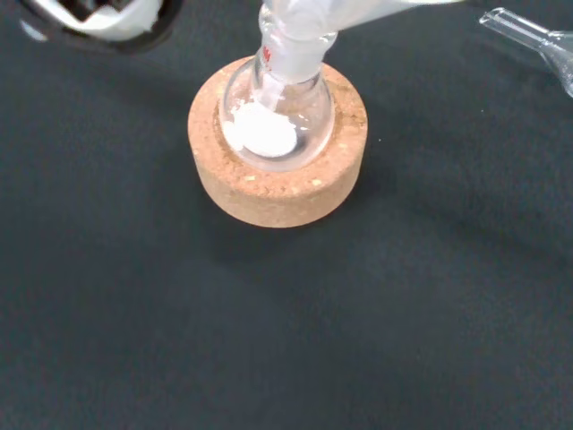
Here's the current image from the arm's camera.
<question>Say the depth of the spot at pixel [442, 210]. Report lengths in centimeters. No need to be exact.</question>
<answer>25</answer>
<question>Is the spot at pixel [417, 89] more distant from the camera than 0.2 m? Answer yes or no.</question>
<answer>Yes</answer>
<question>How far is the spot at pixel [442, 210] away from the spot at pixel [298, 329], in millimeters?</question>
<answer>87</answer>
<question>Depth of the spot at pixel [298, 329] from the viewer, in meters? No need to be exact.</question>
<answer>0.23</answer>
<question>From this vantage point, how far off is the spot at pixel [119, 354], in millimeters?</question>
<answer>219</answer>
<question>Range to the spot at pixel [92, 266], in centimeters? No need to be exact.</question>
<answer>24</answer>
